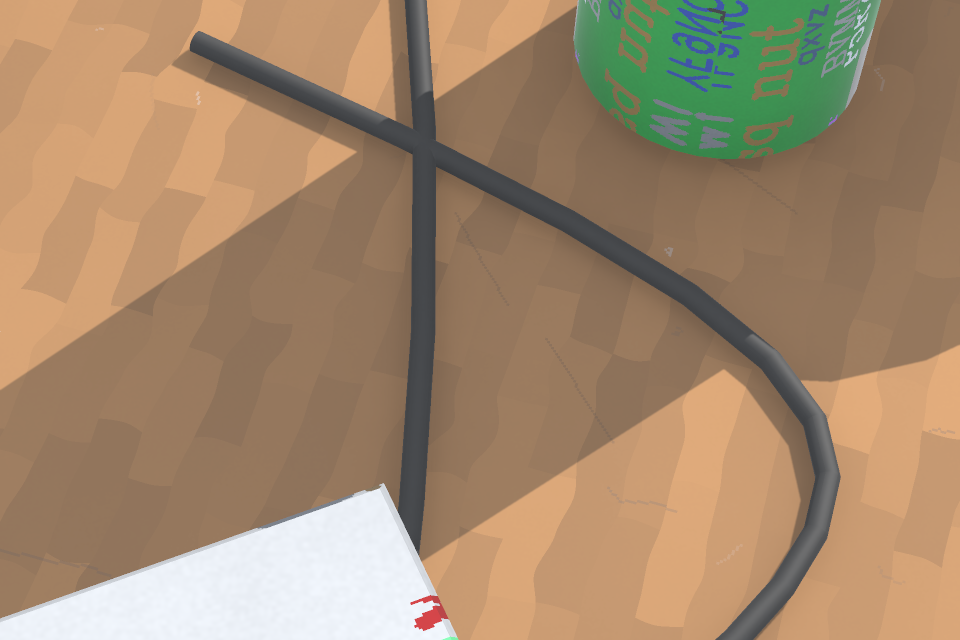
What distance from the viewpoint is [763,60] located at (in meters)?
0.493

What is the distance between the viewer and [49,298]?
1.634 feet

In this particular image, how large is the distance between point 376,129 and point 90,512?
0.355 ft

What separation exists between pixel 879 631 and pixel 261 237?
15.2 centimetres

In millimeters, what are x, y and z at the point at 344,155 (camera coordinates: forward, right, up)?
(523, -29, 36)

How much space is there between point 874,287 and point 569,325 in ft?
0.216

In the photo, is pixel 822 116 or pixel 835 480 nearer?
pixel 835 480

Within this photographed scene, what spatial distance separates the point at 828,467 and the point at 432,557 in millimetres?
81

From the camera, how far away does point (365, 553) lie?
0.227m

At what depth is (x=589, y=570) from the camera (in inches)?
18.44

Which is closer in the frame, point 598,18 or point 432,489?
point 432,489

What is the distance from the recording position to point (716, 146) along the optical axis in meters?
0.516

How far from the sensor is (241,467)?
0.478 m

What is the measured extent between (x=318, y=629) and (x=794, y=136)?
0.315 meters

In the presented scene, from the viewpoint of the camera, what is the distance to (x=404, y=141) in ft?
1.707

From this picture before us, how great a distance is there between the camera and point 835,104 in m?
0.520

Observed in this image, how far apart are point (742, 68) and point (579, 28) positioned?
0.151 ft

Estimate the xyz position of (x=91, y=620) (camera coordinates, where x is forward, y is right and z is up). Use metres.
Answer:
(0.222, -0.036, -0.028)

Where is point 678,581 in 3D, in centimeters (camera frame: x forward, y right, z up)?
(46.8, 3.8, -5.1)

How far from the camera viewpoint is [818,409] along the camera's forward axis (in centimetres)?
48.6
